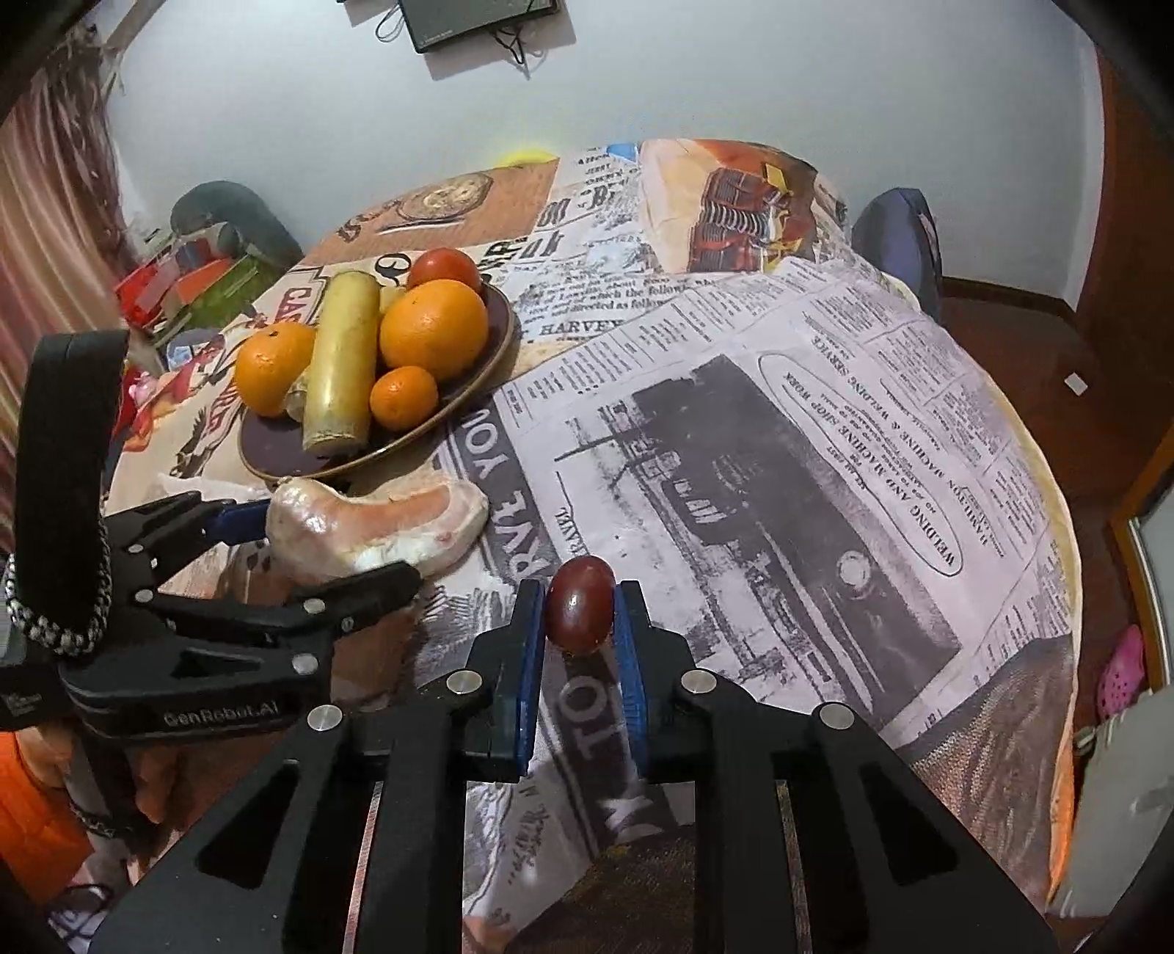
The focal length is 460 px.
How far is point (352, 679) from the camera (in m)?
0.150
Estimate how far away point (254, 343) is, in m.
0.224
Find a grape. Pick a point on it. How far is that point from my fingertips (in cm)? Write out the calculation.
Where the fingertips would meet: at (577, 612), depth ≈ 12.9 cm
Grape: at (580, 604), depth ≈ 11.6 cm
Forward = object depth - fingertip depth = 11.6 - 12.9 = -1.3 cm
Right of the fingertips ≈ 0.1 cm
Down from the fingertips ≈ -0.6 cm
Total distance = sqrt(forward^2 + right^2 + down^2) = sqrt((-1.3)^2 + 0.1^2 + (-0.6)^2) = 1.4 cm
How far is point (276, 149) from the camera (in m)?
0.948
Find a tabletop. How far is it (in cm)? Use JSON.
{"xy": [808, 456], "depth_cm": 16.6}
